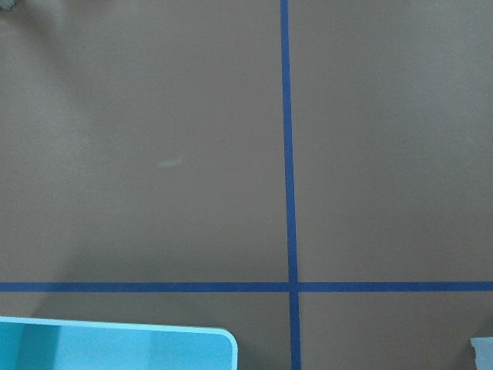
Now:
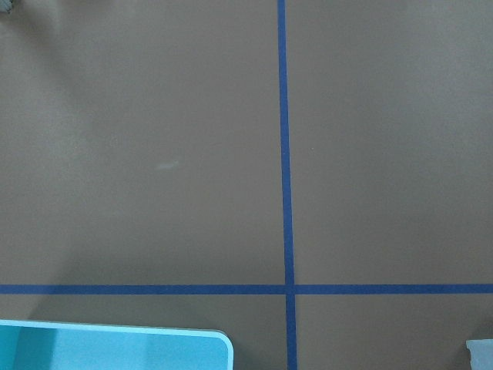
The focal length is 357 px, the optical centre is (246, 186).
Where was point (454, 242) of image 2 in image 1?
[459, 240]
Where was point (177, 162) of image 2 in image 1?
[180, 159]
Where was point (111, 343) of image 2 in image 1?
[114, 341]
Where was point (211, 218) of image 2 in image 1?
[214, 216]
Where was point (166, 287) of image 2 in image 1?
[170, 284]
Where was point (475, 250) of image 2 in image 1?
[480, 248]
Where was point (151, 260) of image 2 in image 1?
[154, 257]
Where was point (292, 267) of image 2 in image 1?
[296, 264]
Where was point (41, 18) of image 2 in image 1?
[44, 16]
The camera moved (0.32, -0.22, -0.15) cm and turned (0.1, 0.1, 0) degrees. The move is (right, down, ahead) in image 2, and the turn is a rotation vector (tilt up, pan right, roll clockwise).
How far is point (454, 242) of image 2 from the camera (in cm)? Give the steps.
In image 1: (459, 240)
Lens distortion: small
With the camera's turn undone = (459, 240) rotated by (-0.1, -0.1, 0) degrees = (458, 241)
Parallax in x = 458 - 454 = 4 px, too small to triangulate
Depth ~ 40.4 cm
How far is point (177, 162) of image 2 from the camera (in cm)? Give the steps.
In image 1: (180, 159)
Lens distortion: small
With the camera's turn undone = (180, 159) rotated by (-0.1, -0.1, 0) degrees = (179, 160)
Parallax in x = 179 - 177 = 2 px, too small to triangulate
Depth ~ 43.5 cm
